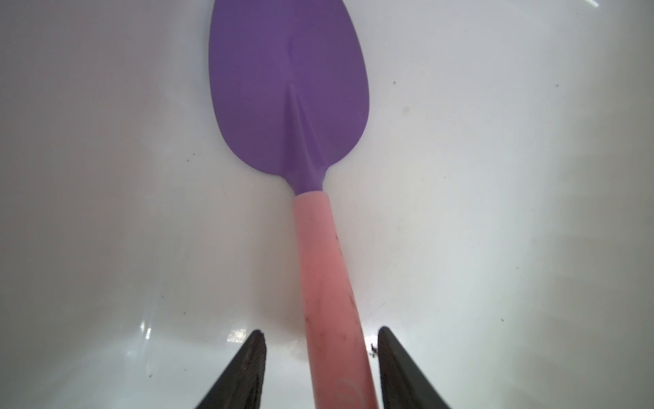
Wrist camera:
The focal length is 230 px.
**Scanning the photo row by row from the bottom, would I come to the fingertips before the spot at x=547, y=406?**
No.

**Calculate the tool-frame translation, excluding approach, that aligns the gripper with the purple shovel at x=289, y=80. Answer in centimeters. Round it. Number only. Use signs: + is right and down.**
-1, -9

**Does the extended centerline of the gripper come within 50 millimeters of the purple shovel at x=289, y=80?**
No.

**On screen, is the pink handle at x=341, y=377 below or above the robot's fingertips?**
Below.

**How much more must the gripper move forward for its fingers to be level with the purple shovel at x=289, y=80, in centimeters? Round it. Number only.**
6

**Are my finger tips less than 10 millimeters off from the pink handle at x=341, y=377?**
No.

